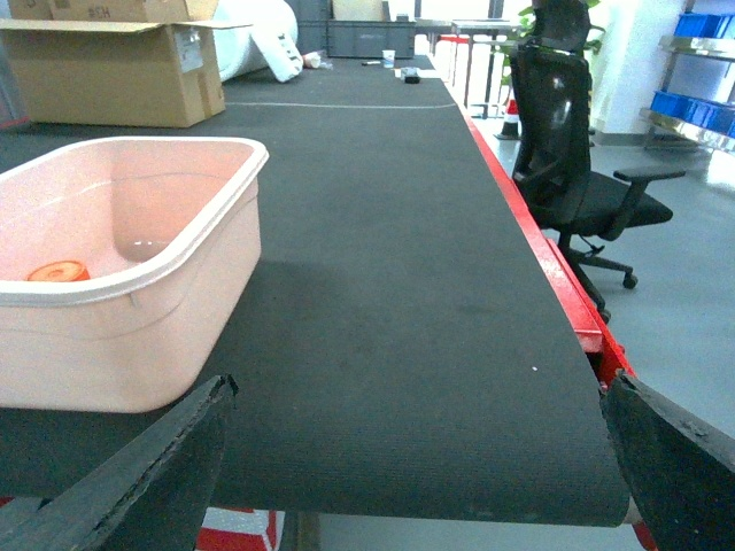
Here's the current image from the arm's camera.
(1) How far do I shift left or right to line up with the box near 138,334? Answer in a sentence.
Solution: It's 0.173 m left.
(2) Distance from the jaw tips to the box near 138,334 along the approach axis? Tell me briefly.
Solution: 0.178 m or so.
